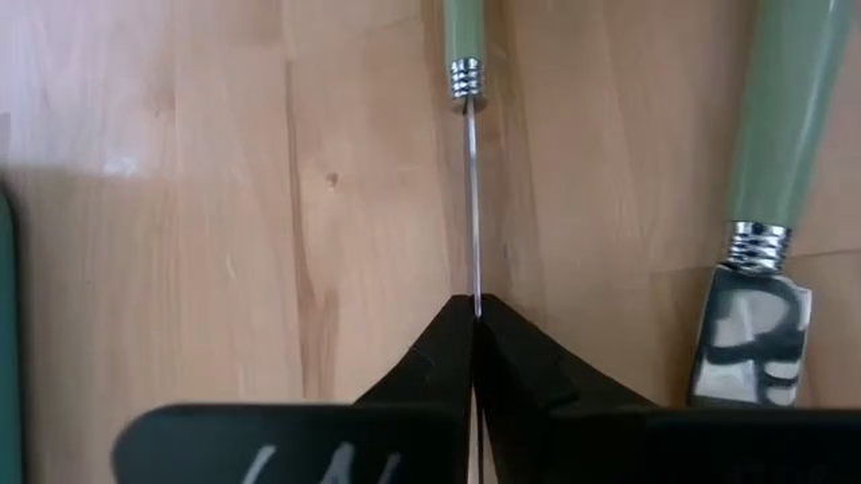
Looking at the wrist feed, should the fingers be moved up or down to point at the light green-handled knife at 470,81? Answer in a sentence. In the wrist camera frame, the gripper points at the light green-handled knife at 470,81 by going up.
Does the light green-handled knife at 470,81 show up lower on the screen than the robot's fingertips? No.
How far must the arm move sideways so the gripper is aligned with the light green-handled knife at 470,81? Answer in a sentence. Seen from the wrist camera, the light green-handled knife at 470,81 is offset from the fingertips by 0.002 m to the left.
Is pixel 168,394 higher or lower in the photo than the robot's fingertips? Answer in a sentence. Pixel 168,394 is lower in the photo.
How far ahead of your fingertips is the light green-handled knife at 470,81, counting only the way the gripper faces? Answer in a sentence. The forward offset of the light green-handled knife at 470,81 from the gripper's fingertips along the gripper's pointing direction is 0.008 m.
